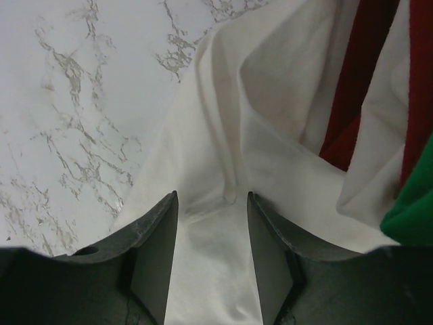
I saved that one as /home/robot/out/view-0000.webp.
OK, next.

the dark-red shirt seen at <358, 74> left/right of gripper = right
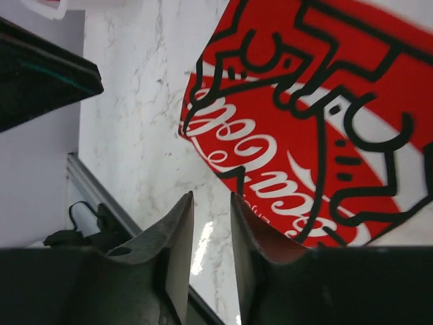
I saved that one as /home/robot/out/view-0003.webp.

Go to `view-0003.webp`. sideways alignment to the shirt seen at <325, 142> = 9.1 cm to the right
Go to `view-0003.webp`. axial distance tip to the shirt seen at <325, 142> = 6.8 cm
